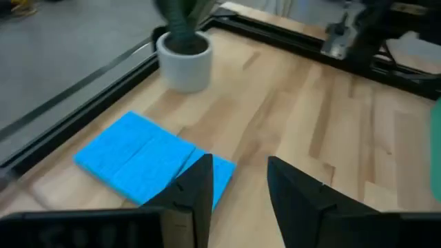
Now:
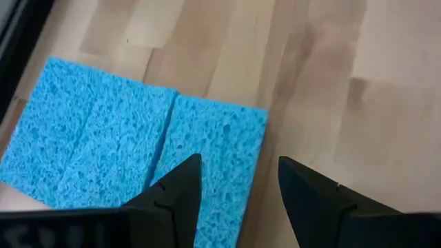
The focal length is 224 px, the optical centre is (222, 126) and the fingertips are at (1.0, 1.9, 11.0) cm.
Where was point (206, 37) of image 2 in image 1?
[214, 129]
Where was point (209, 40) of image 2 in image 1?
[215, 131]
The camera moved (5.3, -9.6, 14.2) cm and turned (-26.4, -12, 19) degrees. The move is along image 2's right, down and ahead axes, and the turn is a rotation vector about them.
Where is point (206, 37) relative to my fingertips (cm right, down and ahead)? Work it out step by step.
In image 1: (214, 129)
Lens distortion: small
Without the rotation = (214, 129) rotated by (26.4, 12, -19) degrees = (246, 14)
Shift in x = 246 - 206 = 40 px
Pixels from centre = 246 - 222 = 24 px
Depth = (focal length * move right - pixels from centre * move ahead) / shift = (224 * 5.3 - 24 * 14.2) / 40 = (1187.2 - 340.8) / 40 = 846.4 / 40 = 21.2 cm
Right of the camera = (x - centre x) * depth / focal length = (206 - 222) * 21.2 / 224 = -1.5 cm
Down from the camera = (y - centre y) * depth / focal length = (37 - 126) * 21.2 / 224 = -8.4 cm
From the fingertips = (right, down, depth) - fingertips = (-1.5, -8.4, 21.2) - (1.0, 1.9, 11.0) = (-2.5, -10.3, 10.2) cm
Between the fingers? no
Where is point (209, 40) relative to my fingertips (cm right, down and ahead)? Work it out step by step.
In image 1: (215, 131)
Lens distortion: small
Without the rotation = (215, 131) rotated by (26.4, 12, -19) degrees = (248, 16)
Shift in x = 248 - 209 = 39 px
Pixels from centre = 248 - 222 = 26 px
Depth = (focal length * move right - pixels from centre * move ahead) / shift = (224 * 5.3 - 26 * 14.2) / 39 = (1187.2 - 369.2) / 39 = 818 / 39 = 21.0 cm
Right of the camera = (x - centre x) * depth / focal length = (209 - 222) * 21.0 / 224 = -1.2 cm
Down from the camera = (y - centre y) * depth / focal length = (40 - 126) * 21.0 / 224 = -8.1 cm
From the fingertips = (right, down, depth) - fingertips = (-1.2, -8.1, 21.0) - (1.0, 1.9, 11.0) = (-2.2, -10.0, 10.0) cm
Between the fingers? no
